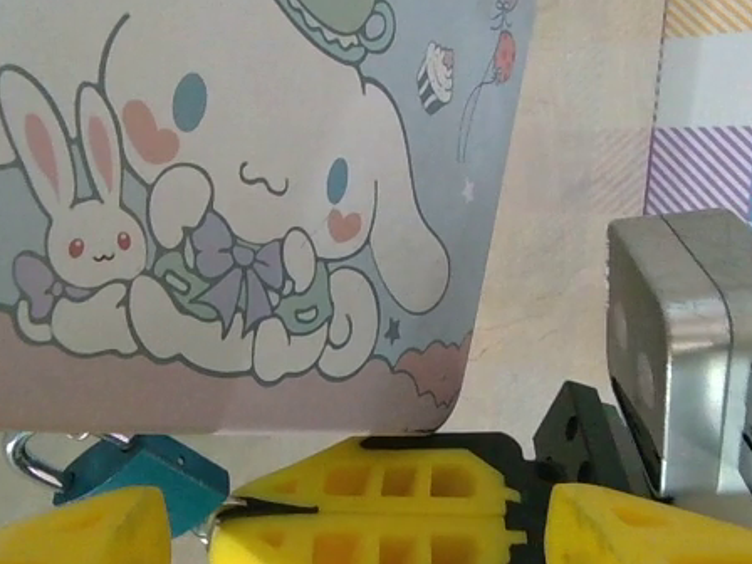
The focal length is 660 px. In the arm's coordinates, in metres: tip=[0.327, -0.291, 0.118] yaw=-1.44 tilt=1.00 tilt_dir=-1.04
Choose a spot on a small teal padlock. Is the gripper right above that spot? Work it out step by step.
Small teal padlock: at (146, 460)
Going straight down, the gripper lands at: (145, 448)
Offset right in the picture ≈ 0.001 m
Offset up in the picture ≈ -0.002 m
Picture right, in the arm's axes = (cos(yaw), sin(yaw)) = (cos(-1.44), sin(-1.44)) = (0.130, -0.991)
Picture up, in the arm's axes = (-sin(yaw), cos(yaw)) = (0.991, 0.130)
Move = offset right × picture right + offset up × picture up = 0.001 × (0.130, -0.991) + (-0.002) × (0.991, 0.130) = (-0.002, -0.001) m
New position = tip + move = (0.327, -0.291) + (-0.002, -0.001) = (0.325, -0.292) m
Length of the move = √((-0.002)² + (-0.001)²) = 0.002 m
Lined up (within 0.02 m)? 0.002 < 0.02, so yes
